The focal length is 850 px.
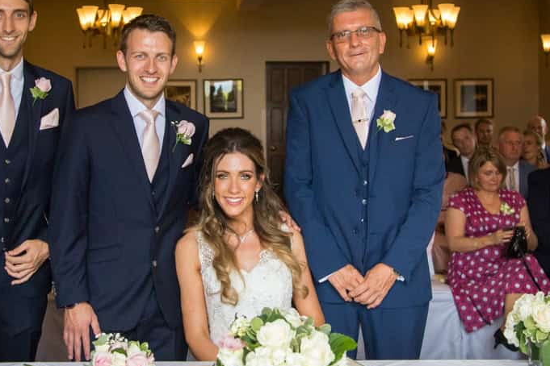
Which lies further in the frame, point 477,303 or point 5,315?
point 477,303

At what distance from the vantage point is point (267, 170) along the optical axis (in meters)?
3.24

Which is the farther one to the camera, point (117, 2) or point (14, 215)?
point (117, 2)

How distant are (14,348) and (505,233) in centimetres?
342

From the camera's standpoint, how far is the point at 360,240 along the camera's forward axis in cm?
323

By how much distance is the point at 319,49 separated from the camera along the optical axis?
556 inches

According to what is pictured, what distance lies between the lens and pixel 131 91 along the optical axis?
3008 mm

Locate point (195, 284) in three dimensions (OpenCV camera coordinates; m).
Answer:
(-0.28, 0.36, 3.01)

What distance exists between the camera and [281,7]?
14151 millimetres

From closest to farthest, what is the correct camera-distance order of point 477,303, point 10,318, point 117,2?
point 10,318, point 477,303, point 117,2

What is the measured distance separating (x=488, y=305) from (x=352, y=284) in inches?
91.7

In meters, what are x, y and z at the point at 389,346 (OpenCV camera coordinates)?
(0.43, 0.61, 3.20)

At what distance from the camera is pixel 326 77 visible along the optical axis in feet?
11.0

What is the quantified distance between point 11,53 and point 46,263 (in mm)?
751

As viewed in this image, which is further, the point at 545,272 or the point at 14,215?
the point at 545,272

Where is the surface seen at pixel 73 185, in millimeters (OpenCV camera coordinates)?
(-692, 10, 2907)

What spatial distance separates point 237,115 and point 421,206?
36.5ft

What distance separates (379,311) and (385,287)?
104 millimetres

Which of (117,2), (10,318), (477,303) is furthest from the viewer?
(117,2)

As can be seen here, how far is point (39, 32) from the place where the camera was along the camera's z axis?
13883 millimetres

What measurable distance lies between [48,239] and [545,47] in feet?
39.7

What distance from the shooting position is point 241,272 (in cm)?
315

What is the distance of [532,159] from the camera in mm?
8184
